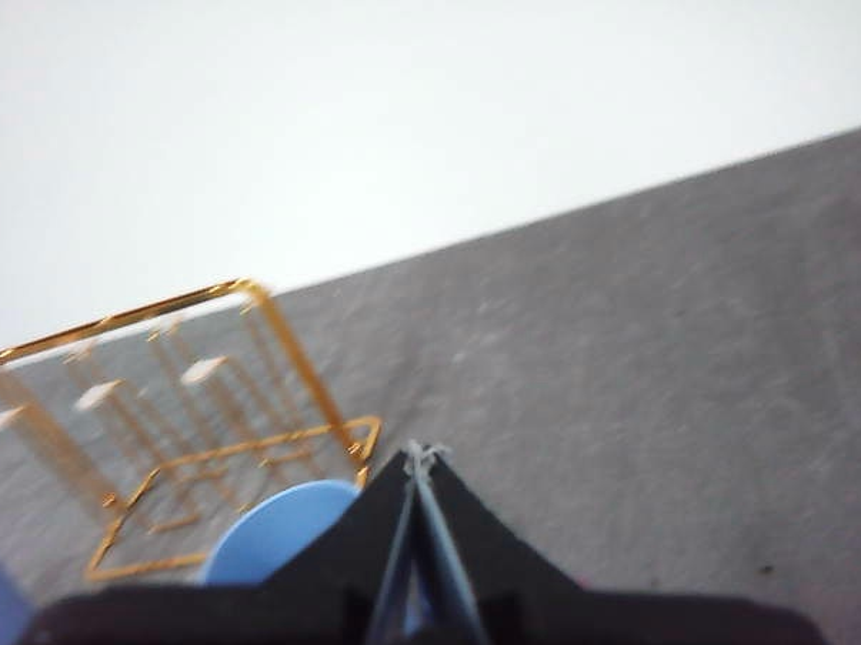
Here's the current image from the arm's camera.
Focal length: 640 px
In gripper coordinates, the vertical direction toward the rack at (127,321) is down.
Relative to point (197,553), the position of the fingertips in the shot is higher.
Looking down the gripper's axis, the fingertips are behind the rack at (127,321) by 28.2 cm.
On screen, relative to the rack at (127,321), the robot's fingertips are lower.
